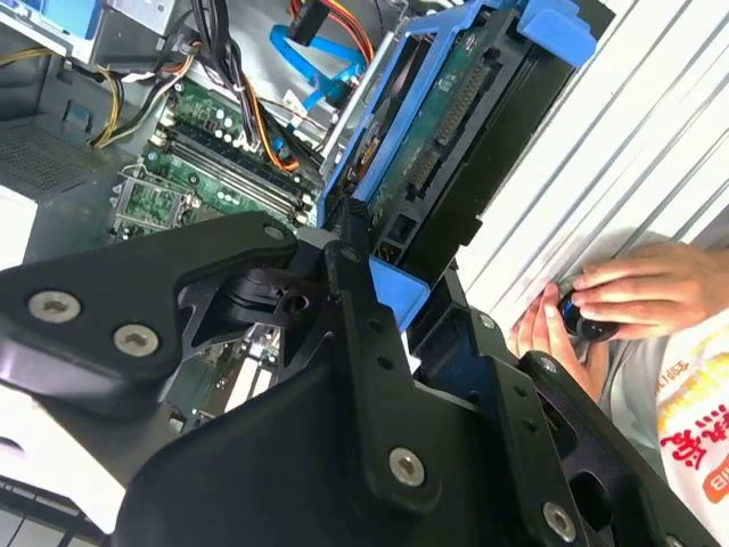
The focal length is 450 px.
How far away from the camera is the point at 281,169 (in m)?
0.412

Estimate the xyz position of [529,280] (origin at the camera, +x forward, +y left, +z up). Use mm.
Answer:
(508, -188, -11)

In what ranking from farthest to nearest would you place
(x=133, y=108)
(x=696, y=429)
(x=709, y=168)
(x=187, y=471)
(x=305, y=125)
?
1. (x=696, y=429)
2. (x=709, y=168)
3. (x=133, y=108)
4. (x=305, y=125)
5. (x=187, y=471)

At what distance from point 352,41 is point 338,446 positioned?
409mm

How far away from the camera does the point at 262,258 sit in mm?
103

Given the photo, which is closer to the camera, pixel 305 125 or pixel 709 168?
pixel 305 125

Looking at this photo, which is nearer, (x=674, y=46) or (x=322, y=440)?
(x=322, y=440)

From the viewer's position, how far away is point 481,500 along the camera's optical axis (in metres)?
0.070

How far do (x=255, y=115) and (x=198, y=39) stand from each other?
0.259 ft

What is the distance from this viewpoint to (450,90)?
12.1 centimetres

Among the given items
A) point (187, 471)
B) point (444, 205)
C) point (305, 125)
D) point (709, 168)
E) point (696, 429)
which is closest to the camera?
point (187, 471)

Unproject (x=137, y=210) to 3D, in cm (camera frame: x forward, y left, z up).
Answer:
(45.6, 22.8, 6.2)

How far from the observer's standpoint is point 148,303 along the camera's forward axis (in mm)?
72

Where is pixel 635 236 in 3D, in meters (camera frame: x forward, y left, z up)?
(0.484, -0.295, 0.038)

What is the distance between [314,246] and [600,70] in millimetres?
418

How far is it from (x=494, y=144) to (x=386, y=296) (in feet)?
0.162

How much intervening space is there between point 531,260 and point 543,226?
4.0 cm

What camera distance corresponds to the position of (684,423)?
1.991 feet

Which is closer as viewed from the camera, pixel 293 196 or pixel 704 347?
pixel 293 196

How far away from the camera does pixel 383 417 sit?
69mm

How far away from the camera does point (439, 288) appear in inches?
5.49

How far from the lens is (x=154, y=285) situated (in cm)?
7.7

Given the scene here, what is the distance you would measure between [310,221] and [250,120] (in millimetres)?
117
